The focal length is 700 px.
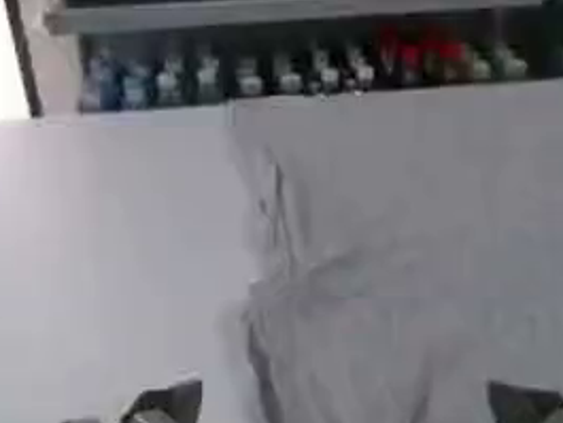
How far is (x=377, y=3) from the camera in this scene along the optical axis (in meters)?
1.221

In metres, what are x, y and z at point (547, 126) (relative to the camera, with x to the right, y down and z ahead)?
(0.180, -0.057, 0.468)

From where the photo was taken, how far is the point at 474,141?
453 mm

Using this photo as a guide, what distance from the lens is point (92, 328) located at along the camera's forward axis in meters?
0.299

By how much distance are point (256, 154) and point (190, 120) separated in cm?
8.6

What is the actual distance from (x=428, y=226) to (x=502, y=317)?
8.0 cm

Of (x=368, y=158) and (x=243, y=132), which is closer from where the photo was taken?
(x=368, y=158)

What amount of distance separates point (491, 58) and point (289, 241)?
3.760 ft

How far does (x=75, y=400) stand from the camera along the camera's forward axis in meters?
0.260

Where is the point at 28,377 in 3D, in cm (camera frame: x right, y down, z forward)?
(-9.8, 6.4, 27.4)

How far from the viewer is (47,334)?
296 mm

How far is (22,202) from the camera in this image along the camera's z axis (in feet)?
1.342

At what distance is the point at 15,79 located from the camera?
1891 millimetres

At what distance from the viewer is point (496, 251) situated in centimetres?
33.4

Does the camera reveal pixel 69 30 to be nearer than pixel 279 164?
No

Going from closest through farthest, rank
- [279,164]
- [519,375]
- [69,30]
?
[519,375] → [279,164] → [69,30]

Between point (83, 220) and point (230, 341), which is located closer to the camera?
point (230, 341)

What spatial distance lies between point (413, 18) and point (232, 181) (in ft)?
3.623

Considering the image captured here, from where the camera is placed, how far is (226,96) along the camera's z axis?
1319 mm

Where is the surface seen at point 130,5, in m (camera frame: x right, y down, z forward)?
(-0.254, -0.347, 1.198)

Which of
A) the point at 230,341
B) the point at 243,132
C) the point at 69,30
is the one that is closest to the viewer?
the point at 230,341

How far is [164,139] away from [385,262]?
0.699ft

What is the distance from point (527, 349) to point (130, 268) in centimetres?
18.4
